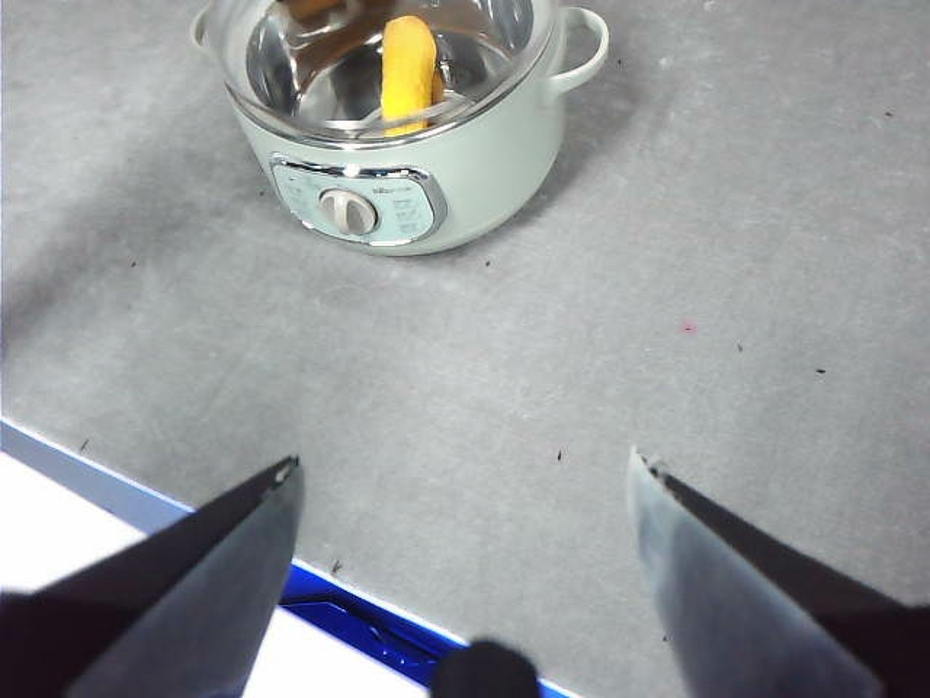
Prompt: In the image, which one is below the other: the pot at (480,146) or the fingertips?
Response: In the image, the fingertips are below the pot at (480,146).

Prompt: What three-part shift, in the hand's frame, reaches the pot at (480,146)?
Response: Move the gripper 0.3 cm right, 4.0 cm up and 32.5 cm forward.

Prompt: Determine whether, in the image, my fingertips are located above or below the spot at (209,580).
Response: In the image, the fingertips are above the spot at (209,580).

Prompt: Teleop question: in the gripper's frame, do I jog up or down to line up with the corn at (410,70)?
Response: For pointing at the corn at (410,70), the required vertical shift in the tool frame is up.

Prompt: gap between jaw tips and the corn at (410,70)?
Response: Estimated at 43.5 cm.

